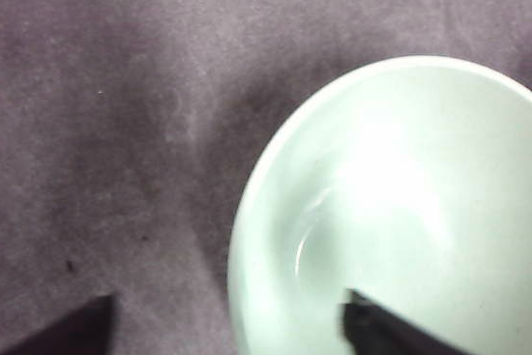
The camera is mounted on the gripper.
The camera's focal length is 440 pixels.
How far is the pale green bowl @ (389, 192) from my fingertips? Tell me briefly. Around 10.1 cm to the pale green bowl.
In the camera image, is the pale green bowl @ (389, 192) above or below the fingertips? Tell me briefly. In the camera image, the pale green bowl @ (389, 192) is above the fingertips.
